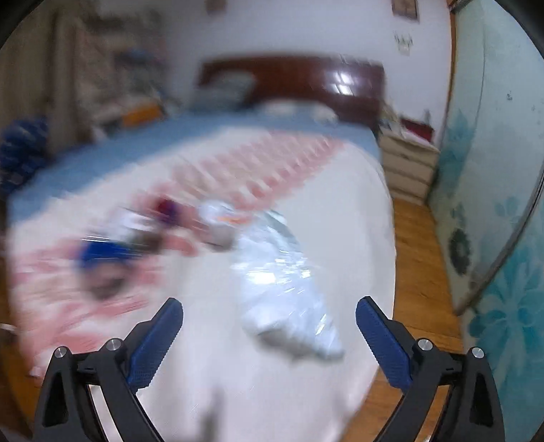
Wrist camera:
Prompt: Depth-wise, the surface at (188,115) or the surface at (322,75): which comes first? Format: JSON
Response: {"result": "surface at (322,75)"}

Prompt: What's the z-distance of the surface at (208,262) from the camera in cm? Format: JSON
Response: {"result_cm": 26.3}

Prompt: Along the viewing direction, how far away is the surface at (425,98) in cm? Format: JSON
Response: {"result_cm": 134.1}

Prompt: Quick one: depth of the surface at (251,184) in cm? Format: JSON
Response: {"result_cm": 53.9}

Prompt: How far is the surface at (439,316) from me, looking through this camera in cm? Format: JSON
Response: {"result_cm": 72.0}

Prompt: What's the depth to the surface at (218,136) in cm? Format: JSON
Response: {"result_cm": 99.6}

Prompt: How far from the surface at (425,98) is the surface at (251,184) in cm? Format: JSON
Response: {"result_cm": 189.5}

